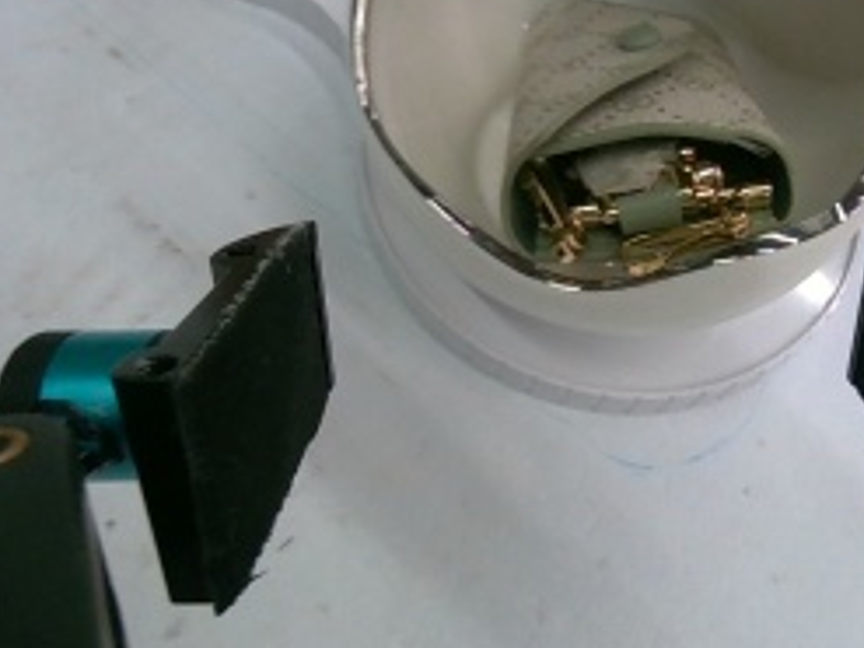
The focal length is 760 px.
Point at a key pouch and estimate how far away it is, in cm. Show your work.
Pixel: (648, 180)
Opposite edges: (511, 127), (782, 161)
Size in the image = sqrt((782 - 511)^2 + (161 - 127)^2) = 273 px
Real size ≈ 5.6 cm
Distance = focal length * real size / size in the image = 760 * 5.6 / 273 = 15.6 cm
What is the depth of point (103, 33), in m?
0.249
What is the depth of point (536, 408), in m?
0.222
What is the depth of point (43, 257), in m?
0.217
